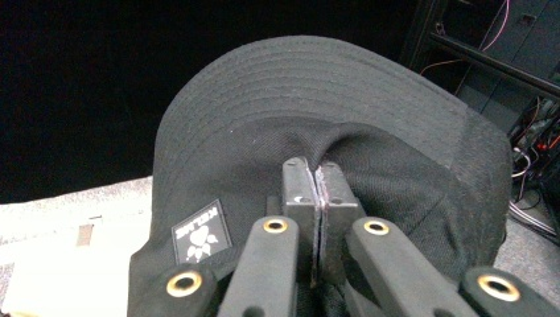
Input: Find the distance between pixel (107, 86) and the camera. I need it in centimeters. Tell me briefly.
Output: Pixel (107, 86) is at a depth of 93.0 centimeters.
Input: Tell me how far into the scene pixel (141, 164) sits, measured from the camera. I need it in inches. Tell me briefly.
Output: Pixel (141, 164) lies at roughly 47.3 inches from the camera.
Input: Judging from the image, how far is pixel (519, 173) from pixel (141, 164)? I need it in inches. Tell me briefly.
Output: Going straight from pixel (519, 173) to pixel (141, 164) covers 66.0 inches.
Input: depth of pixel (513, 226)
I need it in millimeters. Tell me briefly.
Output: The z-distance from the camera to pixel (513, 226) is 1374 millimeters.
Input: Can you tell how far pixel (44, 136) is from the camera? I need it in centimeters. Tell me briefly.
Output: Pixel (44, 136) lies at roughly 94.7 centimeters from the camera.
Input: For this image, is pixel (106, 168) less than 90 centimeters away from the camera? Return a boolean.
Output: False
